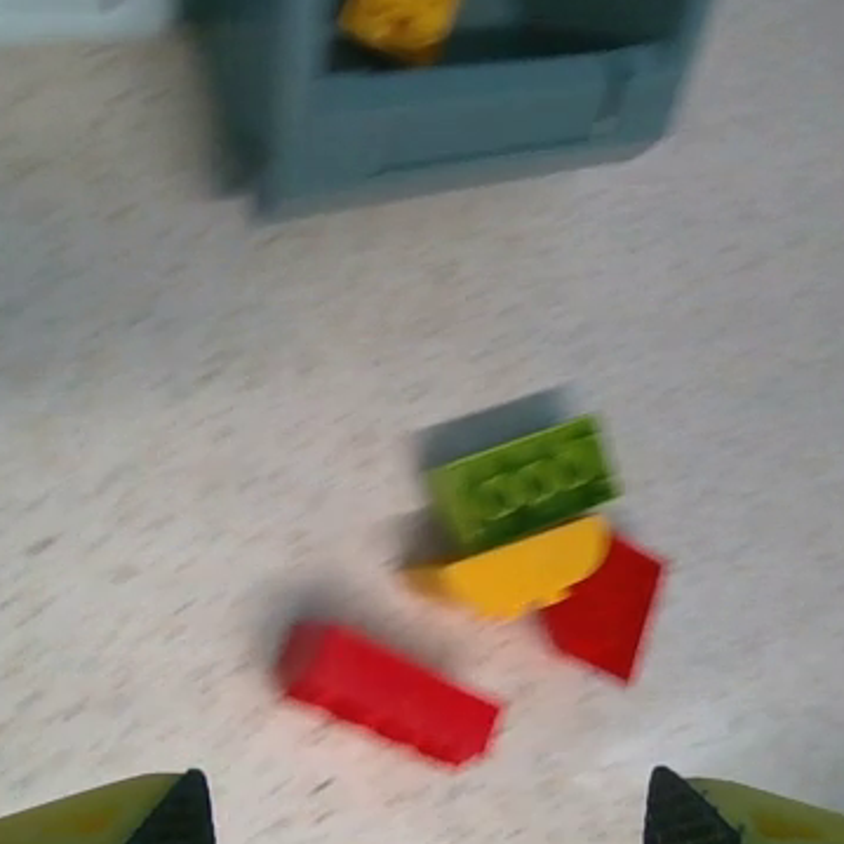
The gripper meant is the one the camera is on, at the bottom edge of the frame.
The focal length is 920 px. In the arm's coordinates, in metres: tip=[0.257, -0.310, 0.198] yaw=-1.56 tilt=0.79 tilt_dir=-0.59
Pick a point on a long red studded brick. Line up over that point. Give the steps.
Long red studded brick: pixel (391, 694)
Spot straight below the gripper: (101, 697)
Gap right in the image ≈ 0.075 m
Gap up in the image ≈ 0.000 m
Image right, in the arm's axes = (cos(yaw), sin(yaw)) = (cos(-1.56), sin(-1.56)) = (0.011, -1.000)
Image up, in the arm's axes = (-sin(yaw), cos(yaw)) = (1.000, 0.011)
Move = gap right × image right + gap up × image up = 0.075 × (0.011, -1.000) + 0.000 × (1.000, 0.011) = (0.001, -0.075) m
Goal = tip + move = (0.257, -0.310) + (0.001, -0.075) = (0.258, -0.385) m
Length of the move = √(0.001² + (-0.075)²) = 0.075 m
Already lined up (within 0.02 m)? 0.075 ≥ 0.02, so no
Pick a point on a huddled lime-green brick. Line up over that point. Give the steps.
Huddled lime-green brick: pixel (525, 480)
Spot straight below the gripper: (101, 697)
Gap right in the image ≈ 0.130 m
Gap up in the image ≈ 0.069 m
Image right, in the arm's axes = (cos(yaw), sin(yaw)) = (cos(-1.56), sin(-1.56)) = (0.011, -1.000)
Image up, in the arm's axes = (-sin(yaw), cos(yaw)) = (1.000, 0.011)
Move = gap right × image right + gap up × image up = 0.130 × (0.011, -1.000) + 0.069 × (1.000, 0.011) = (0.070, -0.129) m
Goal = tip + move = (0.257, -0.310) + (0.070, -0.129) = (0.327, -0.439) m
Length of the move = √(0.070² + (-0.129)²) = 0.147 m
Already lined up (within 0.02 m)? 0.147 ≥ 0.02, so no
